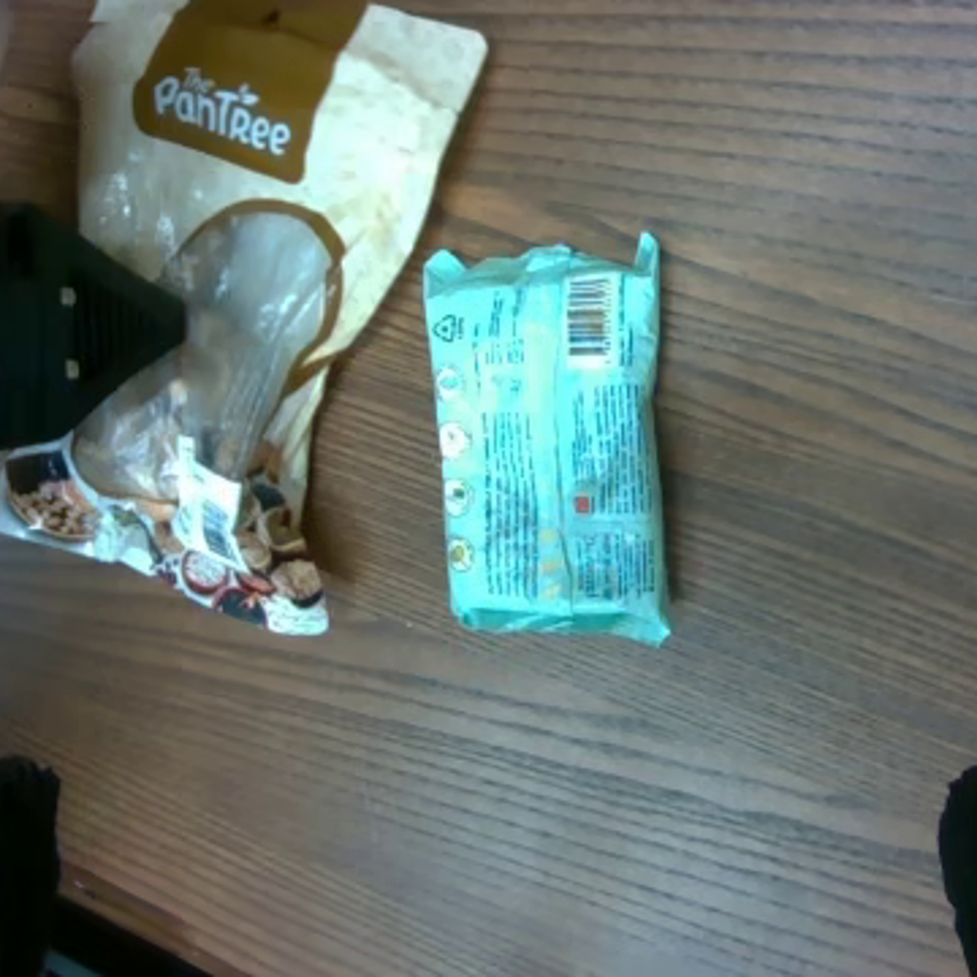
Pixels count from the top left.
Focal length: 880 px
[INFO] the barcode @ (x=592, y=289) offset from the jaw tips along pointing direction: 0.197 metres
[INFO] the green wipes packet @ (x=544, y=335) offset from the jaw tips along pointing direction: 0.196 metres
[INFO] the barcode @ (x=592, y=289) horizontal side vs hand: Right
